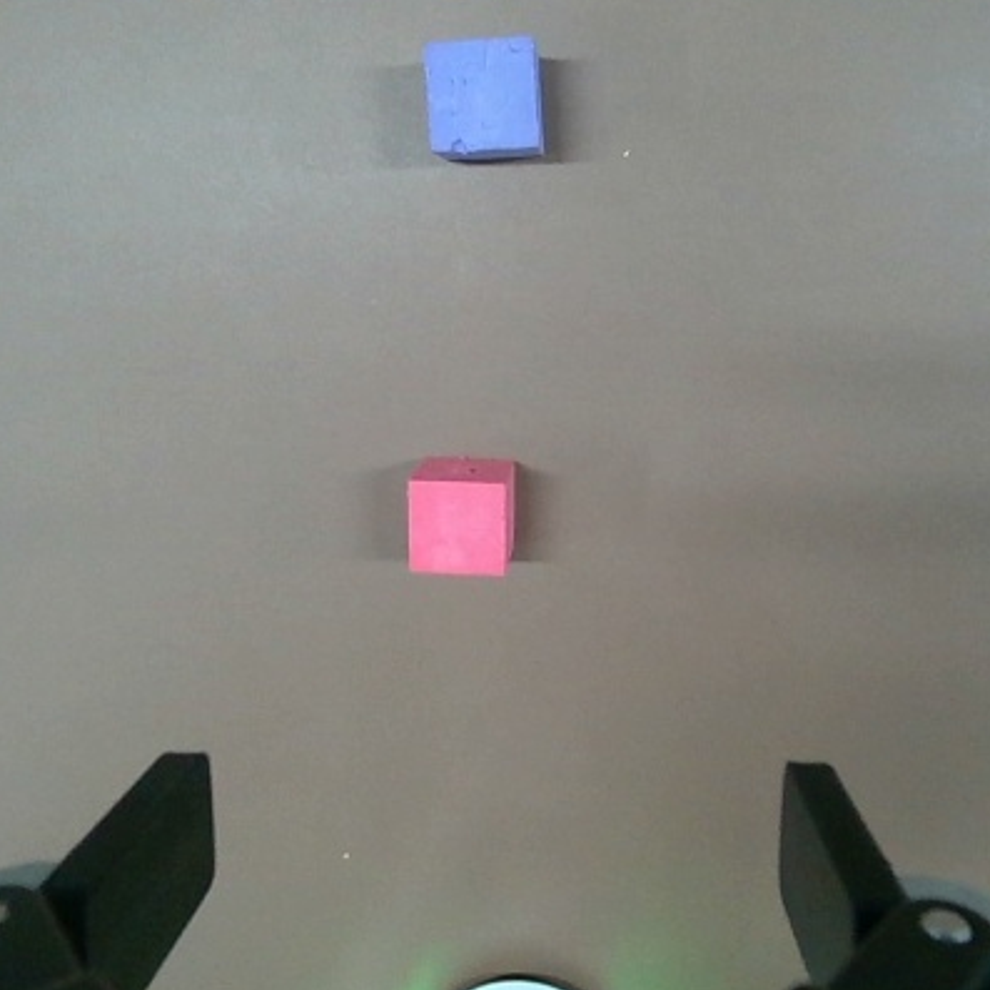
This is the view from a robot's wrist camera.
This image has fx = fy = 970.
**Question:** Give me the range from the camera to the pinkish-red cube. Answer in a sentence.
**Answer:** The distance between the lens and the pinkish-red cube is 58.2 cm.

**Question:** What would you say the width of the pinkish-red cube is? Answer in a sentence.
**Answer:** A gripper closing on the pinkish-red cube needs an opening of about 6.2 cm.

